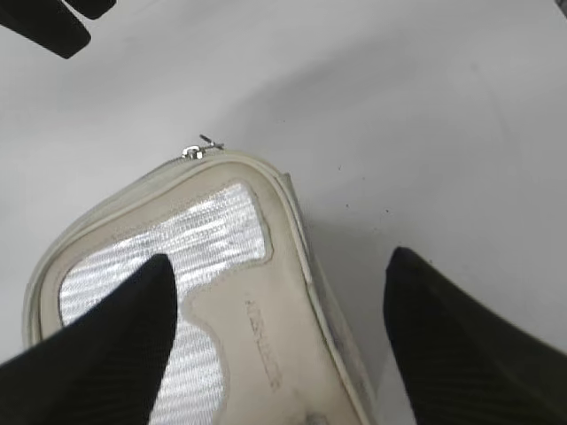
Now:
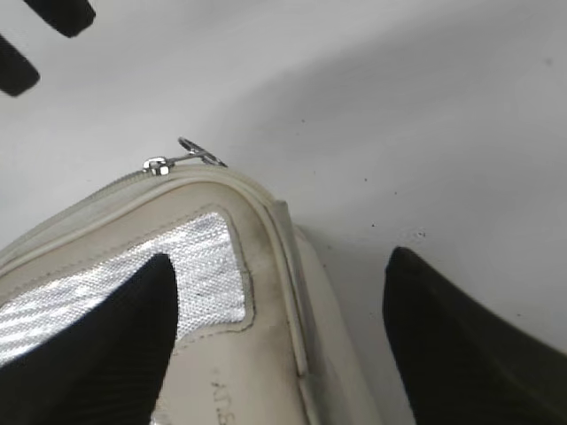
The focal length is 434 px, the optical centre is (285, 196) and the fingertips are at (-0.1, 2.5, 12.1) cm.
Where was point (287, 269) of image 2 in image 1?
[293, 218]
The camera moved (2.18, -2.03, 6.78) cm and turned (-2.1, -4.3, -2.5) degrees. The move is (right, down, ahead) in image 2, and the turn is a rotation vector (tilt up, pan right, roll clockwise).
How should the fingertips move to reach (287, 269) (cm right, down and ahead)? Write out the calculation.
Match in image 1: (293, 218)
Lens distortion: small
Corrected for the turn = (293, 218) rotated by (2.1, 4.3, 2.5) degrees = (325, 203)
Parallax in y = 203 - 269 = -66 px
Pixels from centre = 203 - 196 = 7 px
Depth = (focal length * move down - pixels from centre * move ahead) / parallax = (434 * (-2.03) - 7 * 6.78) / (-66) = (-881.02 - 47.46) / (-66) = -928.48 / (-66) = 14.1 cm
Right of the camera = (x - centre x) * depth / focal length = (287 - 285) * 14.1 / 434 = 0.1 cm
Down from the camera = (y - centre y) * depth / focal length = (269 - 196) * 14.1 / 434 = 2.4 cm
Offset = (right, down, depth) - fingertips = (0.1, 2.4, 14.1) - (-0.1, 2.5, 12.1) = (0.2, -0.1, 2.0) cm
Between the fingers? no
